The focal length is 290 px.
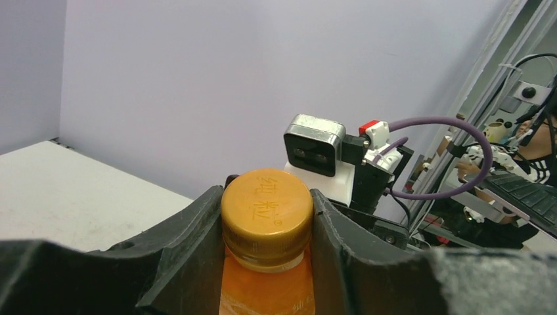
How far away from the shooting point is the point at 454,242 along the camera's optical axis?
1.279 m

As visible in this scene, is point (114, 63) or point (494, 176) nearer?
point (494, 176)

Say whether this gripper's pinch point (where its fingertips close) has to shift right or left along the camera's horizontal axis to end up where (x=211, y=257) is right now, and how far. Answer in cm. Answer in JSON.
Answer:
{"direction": "left", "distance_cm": 2.0}

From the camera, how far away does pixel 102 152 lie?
863mm

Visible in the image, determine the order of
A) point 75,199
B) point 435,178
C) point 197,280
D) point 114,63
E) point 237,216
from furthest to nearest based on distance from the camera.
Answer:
point 114,63
point 435,178
point 75,199
point 237,216
point 197,280

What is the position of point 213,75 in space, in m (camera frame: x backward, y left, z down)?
(-0.736, 0.166, -0.223)

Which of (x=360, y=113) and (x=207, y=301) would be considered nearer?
(x=207, y=301)

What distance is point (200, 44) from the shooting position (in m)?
0.714

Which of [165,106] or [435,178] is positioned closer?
[435,178]

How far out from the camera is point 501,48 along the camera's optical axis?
0.663 metres

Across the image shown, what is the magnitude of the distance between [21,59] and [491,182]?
3.447 ft

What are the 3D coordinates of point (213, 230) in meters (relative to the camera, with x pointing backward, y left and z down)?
(-0.107, 0.024, 0.026)

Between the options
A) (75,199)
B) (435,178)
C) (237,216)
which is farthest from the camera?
(435,178)

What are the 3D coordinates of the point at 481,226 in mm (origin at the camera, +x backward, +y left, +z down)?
(-1297, -945, 303)

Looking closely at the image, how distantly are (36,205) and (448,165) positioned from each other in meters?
0.936

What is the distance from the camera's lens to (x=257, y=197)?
4.64 inches

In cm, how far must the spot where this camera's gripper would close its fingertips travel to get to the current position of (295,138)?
7.2

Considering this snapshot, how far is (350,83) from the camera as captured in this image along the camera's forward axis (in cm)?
73.4

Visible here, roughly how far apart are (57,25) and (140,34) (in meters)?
0.210

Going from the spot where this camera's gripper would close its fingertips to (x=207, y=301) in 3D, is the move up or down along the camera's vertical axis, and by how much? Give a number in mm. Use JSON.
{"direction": "down", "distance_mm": 34}

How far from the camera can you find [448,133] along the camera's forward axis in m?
0.764

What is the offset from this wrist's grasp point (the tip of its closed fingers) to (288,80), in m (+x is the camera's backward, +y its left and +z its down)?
(-0.573, -0.033, -0.222)

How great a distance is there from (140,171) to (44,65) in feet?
1.186

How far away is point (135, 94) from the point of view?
2.568 feet

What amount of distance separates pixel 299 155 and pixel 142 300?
0.565 feet

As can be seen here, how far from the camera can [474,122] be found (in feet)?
2.114

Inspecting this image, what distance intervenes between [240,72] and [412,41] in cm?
43.1
